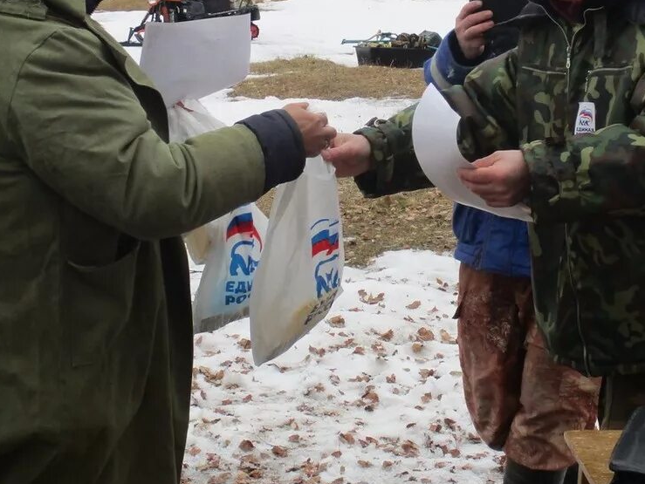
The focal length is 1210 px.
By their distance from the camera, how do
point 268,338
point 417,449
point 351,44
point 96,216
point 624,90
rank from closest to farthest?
point 96,216 < point 624,90 < point 268,338 < point 417,449 < point 351,44

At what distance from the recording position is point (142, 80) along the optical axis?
249cm

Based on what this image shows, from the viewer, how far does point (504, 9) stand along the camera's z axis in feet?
12.5

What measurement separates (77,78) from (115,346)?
568 mm

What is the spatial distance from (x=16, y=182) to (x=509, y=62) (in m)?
1.45

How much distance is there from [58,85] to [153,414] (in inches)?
30.9

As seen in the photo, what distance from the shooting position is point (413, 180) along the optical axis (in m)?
3.42

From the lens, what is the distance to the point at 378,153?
3335mm

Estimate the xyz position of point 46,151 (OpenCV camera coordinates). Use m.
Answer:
(-0.51, -0.17, 2.25)

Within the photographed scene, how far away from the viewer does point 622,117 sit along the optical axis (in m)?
2.76

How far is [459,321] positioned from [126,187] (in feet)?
6.30

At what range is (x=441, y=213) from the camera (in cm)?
883

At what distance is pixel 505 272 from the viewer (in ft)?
12.6

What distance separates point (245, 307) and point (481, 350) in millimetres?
869

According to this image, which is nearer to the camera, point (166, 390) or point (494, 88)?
point (166, 390)

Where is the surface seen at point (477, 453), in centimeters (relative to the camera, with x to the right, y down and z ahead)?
(63, 85, 498)

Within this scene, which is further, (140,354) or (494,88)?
(494,88)

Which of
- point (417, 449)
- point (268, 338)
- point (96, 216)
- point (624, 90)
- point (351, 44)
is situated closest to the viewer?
point (96, 216)

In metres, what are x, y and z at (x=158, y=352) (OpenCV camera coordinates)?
(-0.35, 0.24, 2.66)

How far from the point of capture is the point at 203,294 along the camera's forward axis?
340 centimetres

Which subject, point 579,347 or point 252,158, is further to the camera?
point 579,347

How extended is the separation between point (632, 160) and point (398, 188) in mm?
943

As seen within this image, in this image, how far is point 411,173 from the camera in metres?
3.40
